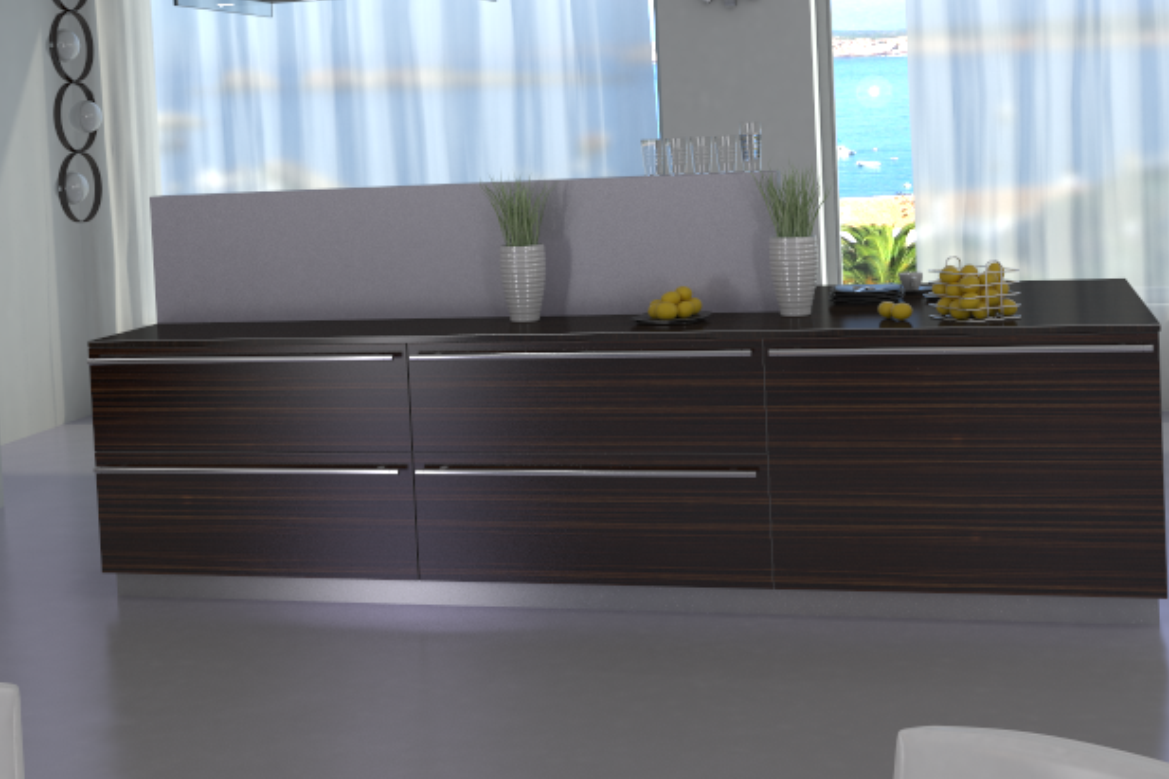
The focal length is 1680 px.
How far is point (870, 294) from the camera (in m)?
5.491
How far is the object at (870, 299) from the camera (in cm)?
550.2
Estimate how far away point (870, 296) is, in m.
5.492
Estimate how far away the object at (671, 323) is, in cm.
522.2
